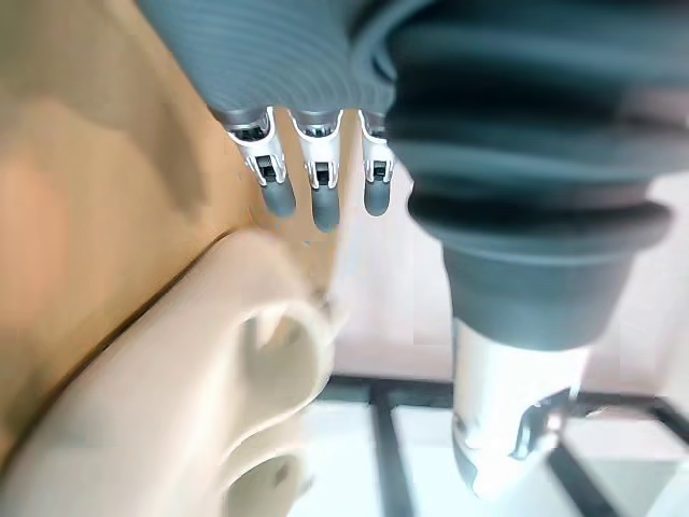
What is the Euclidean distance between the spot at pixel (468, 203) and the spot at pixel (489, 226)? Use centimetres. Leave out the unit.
0.6

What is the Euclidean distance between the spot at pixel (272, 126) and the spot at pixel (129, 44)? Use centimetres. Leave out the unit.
5.0

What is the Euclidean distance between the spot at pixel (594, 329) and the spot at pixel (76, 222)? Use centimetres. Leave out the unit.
13.8

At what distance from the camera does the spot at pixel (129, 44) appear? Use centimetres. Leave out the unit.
10.1

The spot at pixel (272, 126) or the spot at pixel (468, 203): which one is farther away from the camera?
spot at pixel (272, 126)

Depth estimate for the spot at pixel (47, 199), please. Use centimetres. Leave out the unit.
8.7

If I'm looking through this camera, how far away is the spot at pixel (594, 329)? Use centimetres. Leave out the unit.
6.5

